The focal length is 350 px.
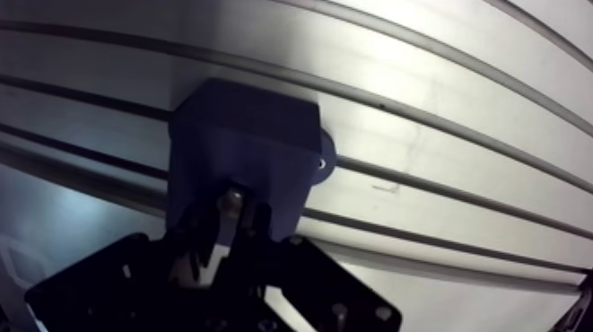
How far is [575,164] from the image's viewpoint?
239 mm

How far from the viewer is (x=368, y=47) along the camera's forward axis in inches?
8.16

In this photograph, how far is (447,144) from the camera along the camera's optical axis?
0.236 metres

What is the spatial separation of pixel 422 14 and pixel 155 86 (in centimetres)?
18.5

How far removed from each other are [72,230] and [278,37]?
25.5 cm

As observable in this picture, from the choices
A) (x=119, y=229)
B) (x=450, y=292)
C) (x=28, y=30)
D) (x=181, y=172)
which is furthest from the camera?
(x=450, y=292)

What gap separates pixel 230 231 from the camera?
0.180 m

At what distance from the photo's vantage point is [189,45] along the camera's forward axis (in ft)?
0.698

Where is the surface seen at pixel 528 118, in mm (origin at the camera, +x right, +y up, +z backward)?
(182, 38, -223)

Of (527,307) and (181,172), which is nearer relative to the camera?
(181,172)

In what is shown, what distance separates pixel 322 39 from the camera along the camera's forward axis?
8.10 inches

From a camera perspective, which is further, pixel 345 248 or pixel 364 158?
pixel 345 248

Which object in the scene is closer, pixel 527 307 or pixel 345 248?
pixel 345 248

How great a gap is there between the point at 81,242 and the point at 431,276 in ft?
1.090

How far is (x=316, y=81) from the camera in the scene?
22.3 cm

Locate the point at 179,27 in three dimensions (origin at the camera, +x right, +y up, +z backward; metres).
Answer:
(-0.076, 0.091, -0.202)

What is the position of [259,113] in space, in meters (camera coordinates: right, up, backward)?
(-0.020, 0.028, -0.184)

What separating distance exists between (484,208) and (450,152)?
70 millimetres

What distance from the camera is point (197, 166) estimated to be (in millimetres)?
168

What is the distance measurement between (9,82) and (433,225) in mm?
392

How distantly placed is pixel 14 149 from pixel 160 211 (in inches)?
6.63

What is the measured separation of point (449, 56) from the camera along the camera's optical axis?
8.34 inches

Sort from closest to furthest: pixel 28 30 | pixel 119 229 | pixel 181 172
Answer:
pixel 181 172
pixel 28 30
pixel 119 229
